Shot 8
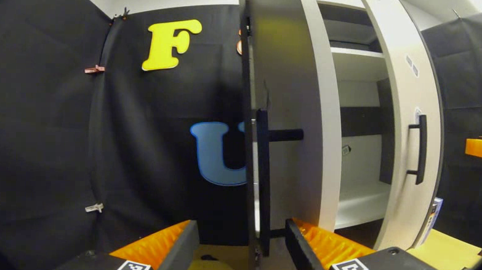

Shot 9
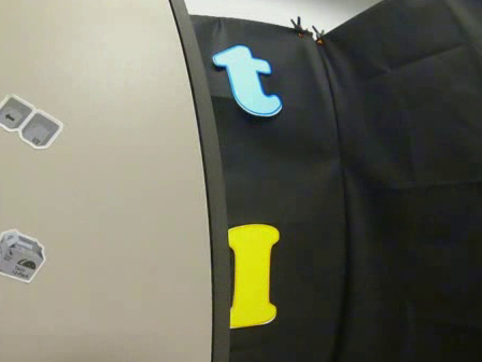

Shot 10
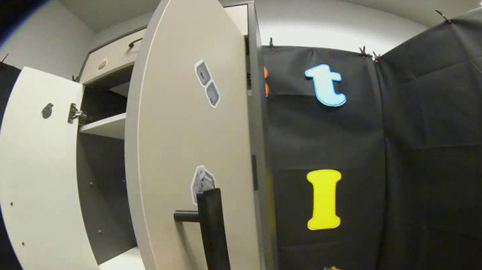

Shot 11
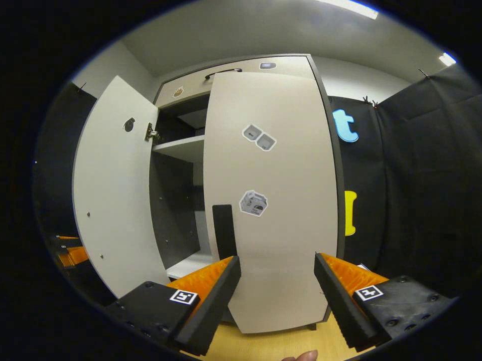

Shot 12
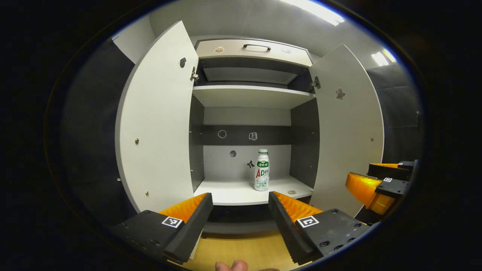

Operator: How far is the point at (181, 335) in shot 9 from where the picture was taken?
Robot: 25.8 cm
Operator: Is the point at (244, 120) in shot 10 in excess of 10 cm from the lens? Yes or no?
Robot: yes
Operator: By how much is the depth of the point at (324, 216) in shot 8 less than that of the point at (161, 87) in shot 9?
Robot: 17.9 cm
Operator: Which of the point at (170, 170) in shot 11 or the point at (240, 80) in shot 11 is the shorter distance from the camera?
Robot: the point at (240, 80) in shot 11
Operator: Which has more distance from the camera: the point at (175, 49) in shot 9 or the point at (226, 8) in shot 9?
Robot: the point at (226, 8) in shot 9
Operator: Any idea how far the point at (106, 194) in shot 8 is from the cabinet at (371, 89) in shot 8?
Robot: 121.7 cm
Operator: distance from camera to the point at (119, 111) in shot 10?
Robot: 69.2 cm
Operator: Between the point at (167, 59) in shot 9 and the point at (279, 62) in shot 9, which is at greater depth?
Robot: the point at (279, 62) in shot 9
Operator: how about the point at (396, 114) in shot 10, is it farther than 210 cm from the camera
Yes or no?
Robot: no
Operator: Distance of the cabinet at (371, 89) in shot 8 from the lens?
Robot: 62.3 cm
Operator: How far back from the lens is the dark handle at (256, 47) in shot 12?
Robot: 36.7 cm
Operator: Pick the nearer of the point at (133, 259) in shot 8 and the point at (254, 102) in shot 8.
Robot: the point at (133, 259) in shot 8
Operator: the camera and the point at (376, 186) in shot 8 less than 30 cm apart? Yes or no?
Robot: no
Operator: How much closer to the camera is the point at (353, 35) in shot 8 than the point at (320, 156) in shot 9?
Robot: 57.9 cm
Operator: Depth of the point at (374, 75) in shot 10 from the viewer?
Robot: 102.4 cm
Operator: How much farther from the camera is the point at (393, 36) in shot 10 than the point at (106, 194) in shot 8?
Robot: 45.4 cm
